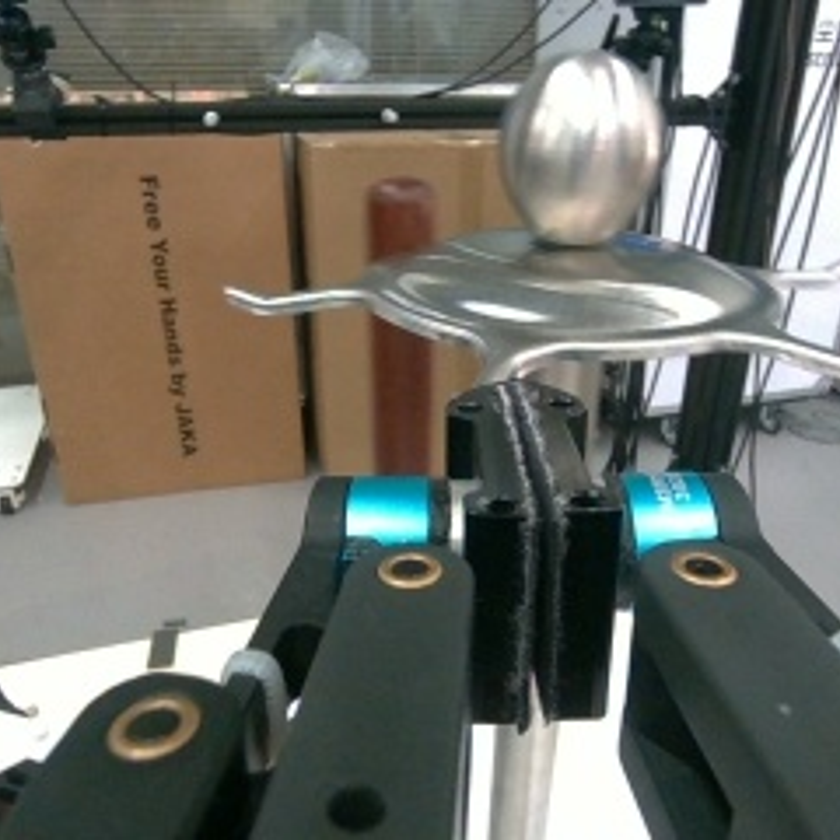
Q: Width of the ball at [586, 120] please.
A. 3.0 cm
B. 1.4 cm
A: A
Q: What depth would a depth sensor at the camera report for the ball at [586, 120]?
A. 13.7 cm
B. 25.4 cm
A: A
